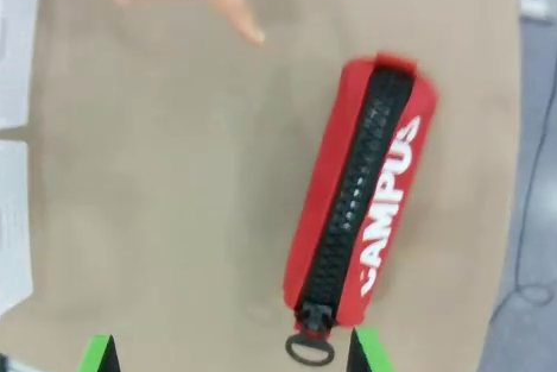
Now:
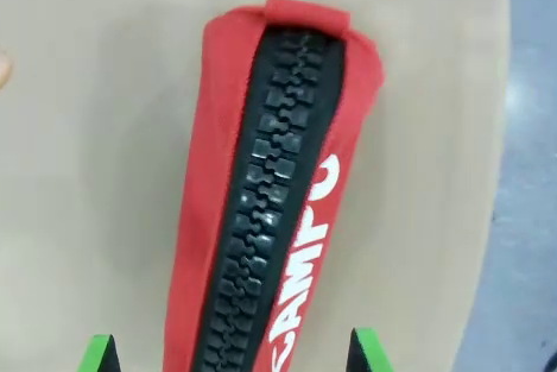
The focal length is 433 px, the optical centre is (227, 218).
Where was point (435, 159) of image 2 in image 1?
[471, 164]
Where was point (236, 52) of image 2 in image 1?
[361, 74]
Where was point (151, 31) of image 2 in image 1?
[305, 71]
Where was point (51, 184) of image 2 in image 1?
[223, 159]
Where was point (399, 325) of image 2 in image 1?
[448, 286]
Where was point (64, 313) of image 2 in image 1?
[208, 257]
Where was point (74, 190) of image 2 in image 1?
[239, 165]
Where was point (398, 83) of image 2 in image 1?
[448, 114]
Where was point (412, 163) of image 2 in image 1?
[457, 165]
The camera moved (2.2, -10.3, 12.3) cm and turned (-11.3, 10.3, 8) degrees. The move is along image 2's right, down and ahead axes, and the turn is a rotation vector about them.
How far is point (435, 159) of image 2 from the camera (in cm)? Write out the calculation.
Match in image 1: (471, 164)
Lens distortion: too large to triangulate
Depth by eye ≈ 21.5 cm
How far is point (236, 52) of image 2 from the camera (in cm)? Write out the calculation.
Match in image 1: (361, 74)
Lens distortion: too large to triangulate
Depth by eye ≈ 13.3 cm
